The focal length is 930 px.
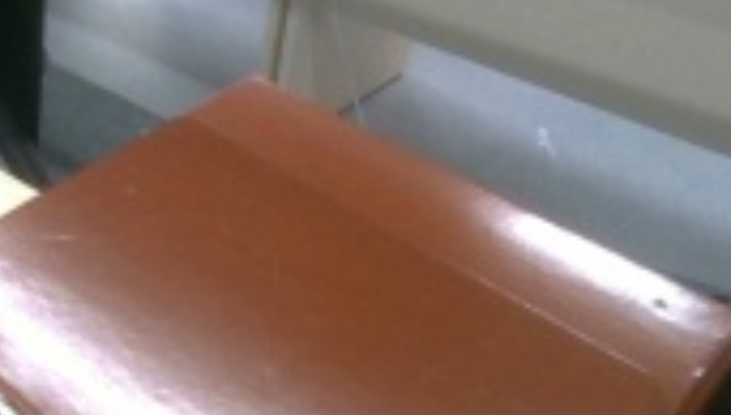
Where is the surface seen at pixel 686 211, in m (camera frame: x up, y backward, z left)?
(-0.012, -1.987, -0.613)

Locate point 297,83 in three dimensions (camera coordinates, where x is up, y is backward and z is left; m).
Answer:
(0.237, -1.806, 0.136)

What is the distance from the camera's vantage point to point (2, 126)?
1444 mm

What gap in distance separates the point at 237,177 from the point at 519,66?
1485 mm

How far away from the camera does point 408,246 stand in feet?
0.28

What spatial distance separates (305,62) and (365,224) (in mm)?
1734

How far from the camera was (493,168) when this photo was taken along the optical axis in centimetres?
198.6

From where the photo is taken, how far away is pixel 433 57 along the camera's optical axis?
2.33 meters

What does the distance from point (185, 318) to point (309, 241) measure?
1.4 centimetres

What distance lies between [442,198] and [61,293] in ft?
0.12

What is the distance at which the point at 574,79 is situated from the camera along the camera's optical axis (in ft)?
4.92

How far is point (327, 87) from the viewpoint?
6.294 ft

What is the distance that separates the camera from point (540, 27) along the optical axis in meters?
1.49

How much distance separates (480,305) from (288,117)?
2.9 cm

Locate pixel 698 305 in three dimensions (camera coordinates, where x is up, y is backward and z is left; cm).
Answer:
(-0.8, -8.5, -2.7)

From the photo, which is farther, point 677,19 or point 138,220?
point 677,19

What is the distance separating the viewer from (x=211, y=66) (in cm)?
211.7

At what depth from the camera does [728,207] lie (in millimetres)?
2038
